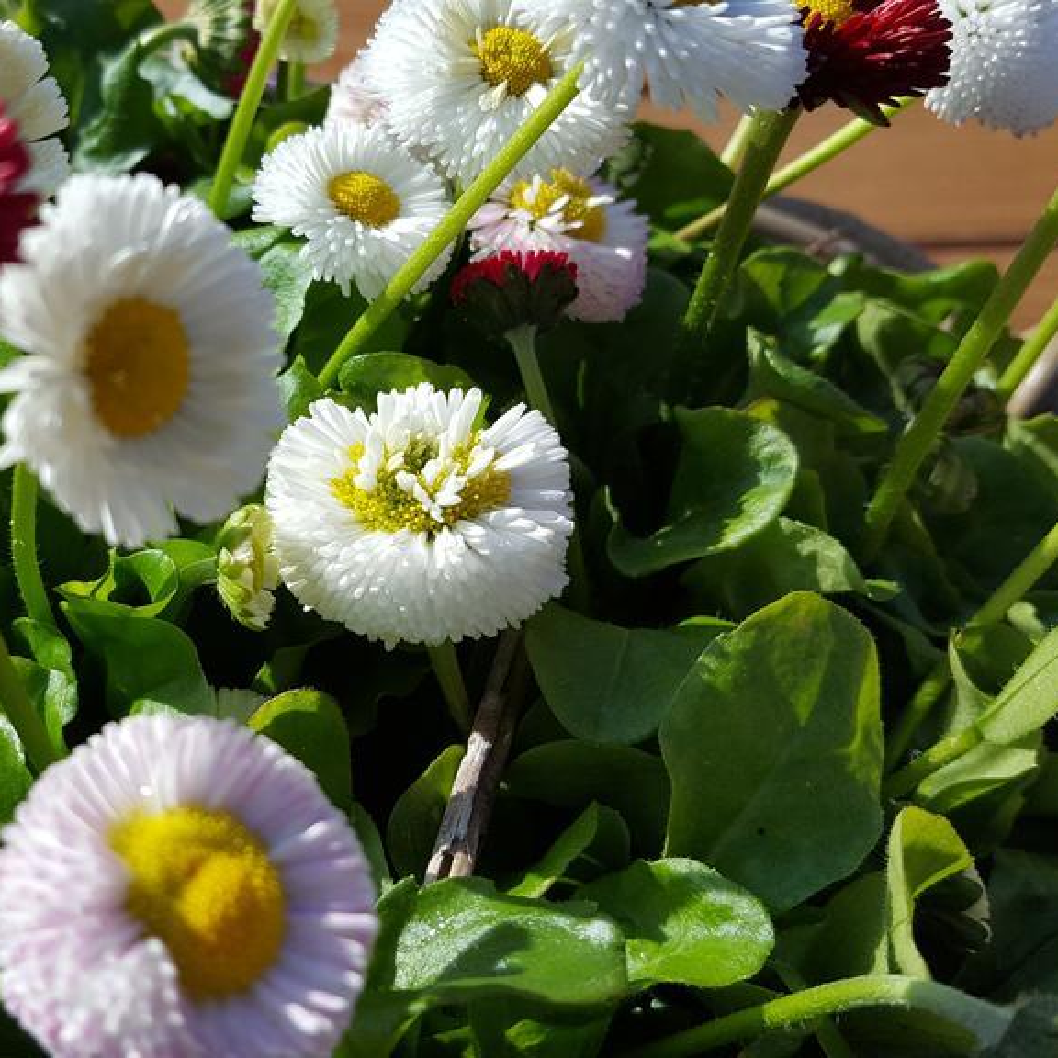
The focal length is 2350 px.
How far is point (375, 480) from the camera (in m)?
0.265
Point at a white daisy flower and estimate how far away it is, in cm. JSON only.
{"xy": [182, 900], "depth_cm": 18.5}
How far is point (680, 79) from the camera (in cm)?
24.4
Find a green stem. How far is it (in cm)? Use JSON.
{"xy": [992, 324], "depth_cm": 28.9}
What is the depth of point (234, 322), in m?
0.199
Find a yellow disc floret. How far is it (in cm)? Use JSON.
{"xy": [204, 895], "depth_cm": 18.5}
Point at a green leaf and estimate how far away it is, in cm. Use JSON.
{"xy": [777, 754], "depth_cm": 27.4}
